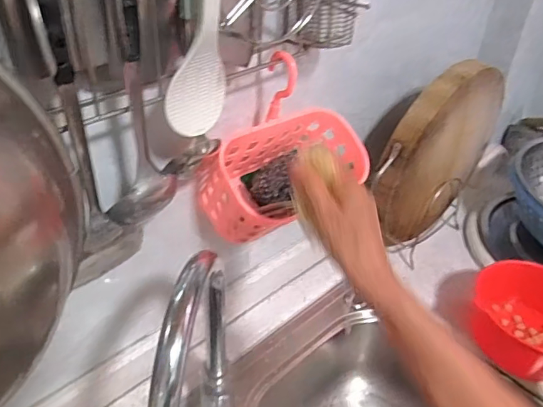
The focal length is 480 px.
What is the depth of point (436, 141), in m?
0.784
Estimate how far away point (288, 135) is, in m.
0.512
